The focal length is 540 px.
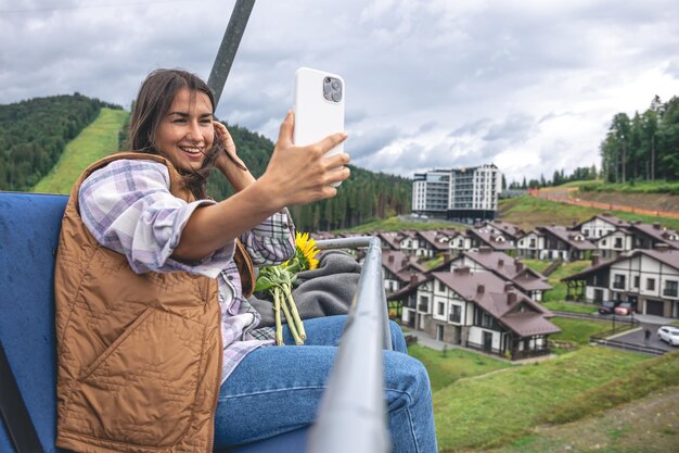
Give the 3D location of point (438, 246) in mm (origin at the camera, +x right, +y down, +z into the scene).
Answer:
(11568, 2276, 62594)

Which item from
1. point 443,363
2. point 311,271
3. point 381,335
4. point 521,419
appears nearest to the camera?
point 381,335

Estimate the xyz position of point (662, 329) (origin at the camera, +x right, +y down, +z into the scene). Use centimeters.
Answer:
(1908, 609, 3175)

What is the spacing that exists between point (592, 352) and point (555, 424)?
13.9 m

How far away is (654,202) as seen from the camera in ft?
233

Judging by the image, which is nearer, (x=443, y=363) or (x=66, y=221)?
(x=66, y=221)

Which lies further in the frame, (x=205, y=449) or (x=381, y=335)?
(x=205, y=449)

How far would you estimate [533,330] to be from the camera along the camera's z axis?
31625 millimetres

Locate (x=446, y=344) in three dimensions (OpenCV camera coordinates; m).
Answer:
(7.04, 7.79, 35.38)

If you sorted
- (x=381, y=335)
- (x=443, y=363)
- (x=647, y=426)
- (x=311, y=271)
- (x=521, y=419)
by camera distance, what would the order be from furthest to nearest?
1. (x=443, y=363)
2. (x=521, y=419)
3. (x=647, y=426)
4. (x=311, y=271)
5. (x=381, y=335)

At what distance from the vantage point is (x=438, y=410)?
19422 mm

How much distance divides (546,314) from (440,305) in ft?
22.3

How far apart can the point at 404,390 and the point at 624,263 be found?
4415 cm

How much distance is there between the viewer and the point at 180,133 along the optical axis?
1.80 metres

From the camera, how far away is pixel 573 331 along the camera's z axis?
117 feet

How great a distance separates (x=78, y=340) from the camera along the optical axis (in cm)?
138

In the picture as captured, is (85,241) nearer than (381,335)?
No

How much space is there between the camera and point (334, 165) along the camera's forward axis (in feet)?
4.10

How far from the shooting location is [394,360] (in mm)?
1681

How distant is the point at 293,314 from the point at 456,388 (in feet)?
73.9

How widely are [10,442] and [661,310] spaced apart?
1761 inches

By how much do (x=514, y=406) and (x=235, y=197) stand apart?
20.8 meters

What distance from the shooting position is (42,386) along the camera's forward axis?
1387 mm
